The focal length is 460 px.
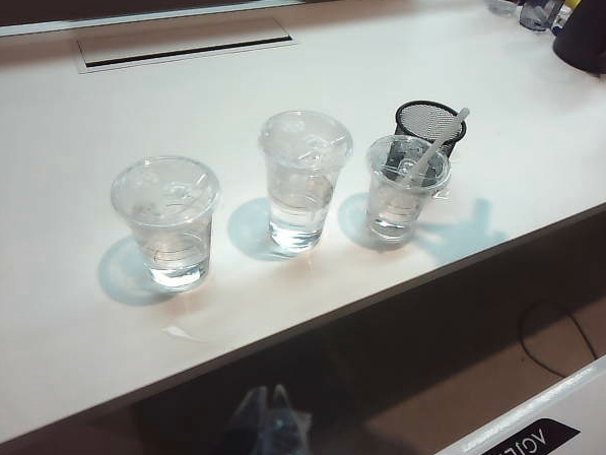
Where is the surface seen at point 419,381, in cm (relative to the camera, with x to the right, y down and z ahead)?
(30.6, 40.3, 120.7)

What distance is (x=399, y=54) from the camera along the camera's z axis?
90.9 centimetres

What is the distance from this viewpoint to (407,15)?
1.031 metres

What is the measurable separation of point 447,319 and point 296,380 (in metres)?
0.483

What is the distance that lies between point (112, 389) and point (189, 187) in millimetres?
198

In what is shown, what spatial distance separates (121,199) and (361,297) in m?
0.272

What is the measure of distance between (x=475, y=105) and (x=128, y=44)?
2.054ft

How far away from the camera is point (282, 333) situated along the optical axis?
486mm

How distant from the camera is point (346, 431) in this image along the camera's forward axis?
1.104 metres

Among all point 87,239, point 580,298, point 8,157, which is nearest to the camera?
point 87,239

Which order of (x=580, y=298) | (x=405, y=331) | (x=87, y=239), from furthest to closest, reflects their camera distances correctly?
1. (x=580, y=298)
2. (x=405, y=331)
3. (x=87, y=239)

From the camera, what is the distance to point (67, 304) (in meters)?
0.481

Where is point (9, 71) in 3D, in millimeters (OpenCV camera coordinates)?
(-463, -246, 739)

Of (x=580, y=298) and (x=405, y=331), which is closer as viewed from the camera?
(x=405, y=331)

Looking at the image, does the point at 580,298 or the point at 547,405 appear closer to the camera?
the point at 547,405

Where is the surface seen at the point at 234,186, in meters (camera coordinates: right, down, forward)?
(-0.091, -0.055, 0.619)

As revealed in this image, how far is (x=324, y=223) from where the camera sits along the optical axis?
0.588 meters

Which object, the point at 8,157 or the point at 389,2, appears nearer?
the point at 8,157

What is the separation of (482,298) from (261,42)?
3.280 ft

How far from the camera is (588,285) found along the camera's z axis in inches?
58.25

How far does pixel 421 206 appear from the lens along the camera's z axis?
544 millimetres

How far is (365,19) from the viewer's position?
996 mm

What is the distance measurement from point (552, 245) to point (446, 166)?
129.3 centimetres
